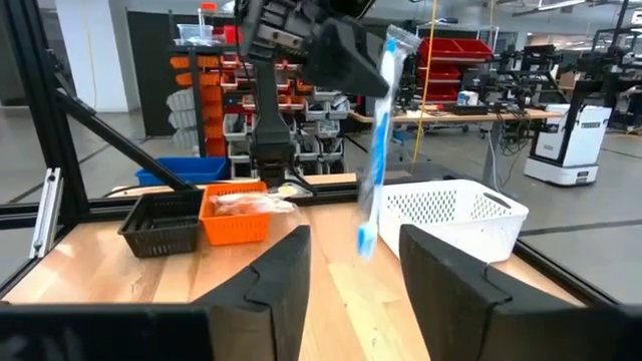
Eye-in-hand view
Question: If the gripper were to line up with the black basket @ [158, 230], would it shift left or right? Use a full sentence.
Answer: Relative to the end effector, the black basket falls on the left.

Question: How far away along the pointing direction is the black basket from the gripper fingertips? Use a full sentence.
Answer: The approach depth from the fingertips to the black basket is about 12.5 inches.

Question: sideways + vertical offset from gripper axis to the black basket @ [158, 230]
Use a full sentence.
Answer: To line the gripper up with the black basket @ [158, 230] in its own frame, it should move 9.8 inches to the left and 6.9 inches down.

